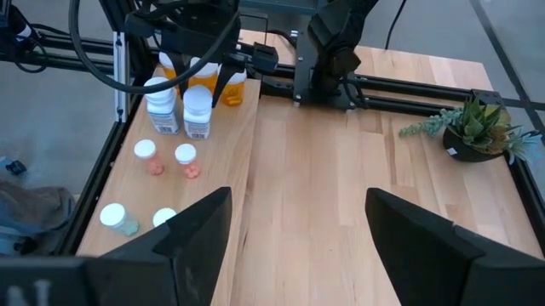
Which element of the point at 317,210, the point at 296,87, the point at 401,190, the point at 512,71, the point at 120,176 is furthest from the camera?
the point at 512,71

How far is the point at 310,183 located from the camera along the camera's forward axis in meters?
0.47

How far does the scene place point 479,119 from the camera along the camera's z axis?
0.44 meters

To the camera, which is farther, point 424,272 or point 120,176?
point 120,176

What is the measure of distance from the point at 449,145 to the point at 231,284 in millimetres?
448

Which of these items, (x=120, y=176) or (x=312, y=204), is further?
(x=312, y=204)

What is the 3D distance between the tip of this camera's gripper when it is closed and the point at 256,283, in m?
0.32

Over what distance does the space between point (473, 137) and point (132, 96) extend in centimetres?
60.3

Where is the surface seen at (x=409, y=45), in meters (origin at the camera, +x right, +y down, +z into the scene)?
(1.041, -0.794, 2.065)

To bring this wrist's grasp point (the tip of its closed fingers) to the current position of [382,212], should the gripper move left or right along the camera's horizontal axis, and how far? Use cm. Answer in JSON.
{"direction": "right", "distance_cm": 2.6}

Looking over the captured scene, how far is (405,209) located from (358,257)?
0.38 m

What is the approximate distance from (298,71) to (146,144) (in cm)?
33.7

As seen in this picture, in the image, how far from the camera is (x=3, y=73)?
151.2cm

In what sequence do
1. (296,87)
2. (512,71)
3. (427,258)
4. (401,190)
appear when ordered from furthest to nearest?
(512,71) → (296,87) → (401,190) → (427,258)

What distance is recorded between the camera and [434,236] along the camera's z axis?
6.6 centimetres

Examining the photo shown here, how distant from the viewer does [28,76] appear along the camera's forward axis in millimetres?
1515

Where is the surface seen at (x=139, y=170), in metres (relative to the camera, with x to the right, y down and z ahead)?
(-0.196, 0.030, 0.404)

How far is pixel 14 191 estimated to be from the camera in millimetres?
1006

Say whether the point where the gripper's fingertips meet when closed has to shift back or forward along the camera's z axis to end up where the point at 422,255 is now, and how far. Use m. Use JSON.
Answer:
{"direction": "back", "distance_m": 0.039}

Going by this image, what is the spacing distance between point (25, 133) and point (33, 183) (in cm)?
29.2

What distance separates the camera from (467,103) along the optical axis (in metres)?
0.45

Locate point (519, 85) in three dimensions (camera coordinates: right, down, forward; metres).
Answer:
(1.799, -0.471, 1.973)

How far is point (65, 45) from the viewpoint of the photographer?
1.802 ft

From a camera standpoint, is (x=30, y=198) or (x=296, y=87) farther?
(x=30, y=198)

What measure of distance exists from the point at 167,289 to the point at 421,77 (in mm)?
697

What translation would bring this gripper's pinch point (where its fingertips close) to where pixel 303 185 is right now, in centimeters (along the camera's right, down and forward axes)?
(4.3, 4.2, 35.6)

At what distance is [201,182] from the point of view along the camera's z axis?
0.40 meters
